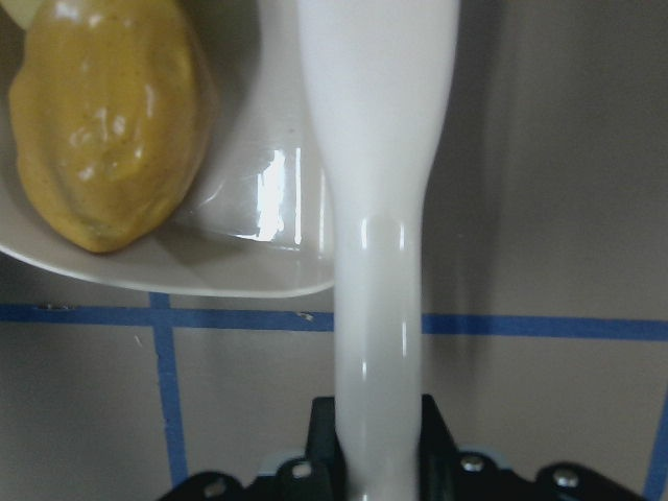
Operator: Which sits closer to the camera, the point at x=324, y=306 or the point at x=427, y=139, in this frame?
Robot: The point at x=427, y=139
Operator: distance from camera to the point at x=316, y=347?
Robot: 23.0 centimeters
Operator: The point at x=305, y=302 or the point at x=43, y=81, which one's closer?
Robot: The point at x=43, y=81
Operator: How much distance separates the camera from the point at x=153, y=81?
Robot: 15.6 centimeters
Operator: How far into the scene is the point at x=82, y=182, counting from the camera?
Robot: 16.4 centimeters
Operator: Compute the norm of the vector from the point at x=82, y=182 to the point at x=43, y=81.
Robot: 3.5 centimeters
